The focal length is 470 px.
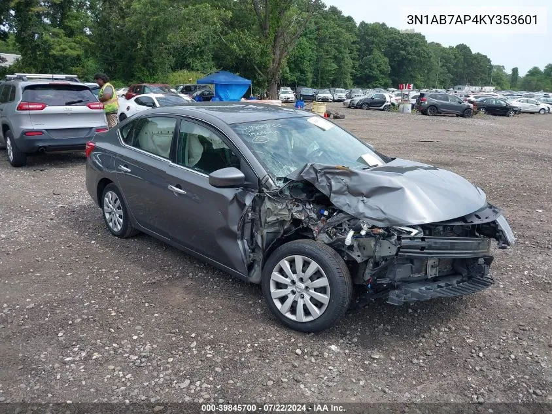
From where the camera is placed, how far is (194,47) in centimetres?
4069

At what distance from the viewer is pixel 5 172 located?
9301 mm

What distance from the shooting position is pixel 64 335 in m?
3.59

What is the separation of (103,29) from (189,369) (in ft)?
119

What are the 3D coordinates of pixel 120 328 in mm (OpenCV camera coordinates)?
(-1227, 961, 3692)

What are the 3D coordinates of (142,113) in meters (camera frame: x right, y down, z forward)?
(-1.48, -1.04, 5.18)

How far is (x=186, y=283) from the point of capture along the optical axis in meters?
4.43

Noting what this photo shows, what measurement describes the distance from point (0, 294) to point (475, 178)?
841cm

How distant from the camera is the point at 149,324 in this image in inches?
148

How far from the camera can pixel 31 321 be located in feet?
12.4

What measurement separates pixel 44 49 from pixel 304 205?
32112mm

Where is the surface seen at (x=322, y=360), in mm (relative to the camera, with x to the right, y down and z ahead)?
(331, 1087, 3302)

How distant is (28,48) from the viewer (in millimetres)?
29886

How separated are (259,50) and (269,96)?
334cm

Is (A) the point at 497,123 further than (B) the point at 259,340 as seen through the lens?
Yes

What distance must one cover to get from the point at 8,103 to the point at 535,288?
9.76 m

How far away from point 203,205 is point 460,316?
7.79ft

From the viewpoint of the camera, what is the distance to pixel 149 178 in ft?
15.4

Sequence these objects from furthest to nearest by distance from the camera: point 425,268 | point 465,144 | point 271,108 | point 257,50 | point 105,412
point 257,50
point 465,144
point 271,108
point 425,268
point 105,412

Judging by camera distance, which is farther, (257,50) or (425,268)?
(257,50)

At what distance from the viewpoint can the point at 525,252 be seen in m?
5.31

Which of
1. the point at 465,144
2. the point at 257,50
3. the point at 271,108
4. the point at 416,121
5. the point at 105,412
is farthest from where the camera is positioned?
the point at 257,50

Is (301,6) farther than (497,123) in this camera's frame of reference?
Yes
